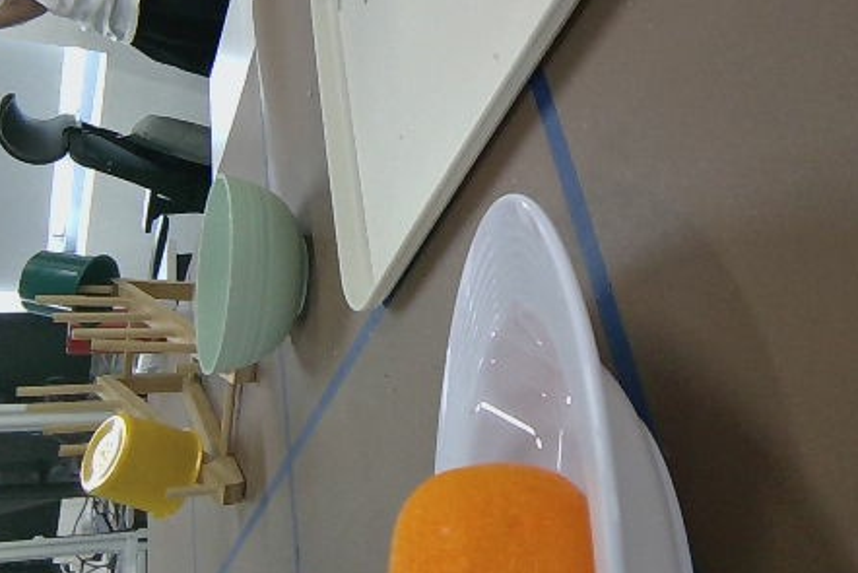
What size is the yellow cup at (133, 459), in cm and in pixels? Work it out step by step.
Physical span ~ 9.1 cm
Edges: (89, 445), (194, 480)
Span in pixels = sqrt((194 - 89)**2 + (480 - 445)**2) = 111 px
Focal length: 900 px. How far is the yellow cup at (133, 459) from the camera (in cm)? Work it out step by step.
Distance = focal length * physical span / span in pixels = 900 * 9.1 / 111 = 73.8 cm
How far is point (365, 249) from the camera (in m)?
0.485
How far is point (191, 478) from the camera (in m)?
0.748
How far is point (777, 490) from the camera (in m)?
0.211
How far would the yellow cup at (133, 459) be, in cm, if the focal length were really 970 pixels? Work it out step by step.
Distance = focal length * physical span / span in pixels = 970 * 9.1 / 111 = 79.5 cm
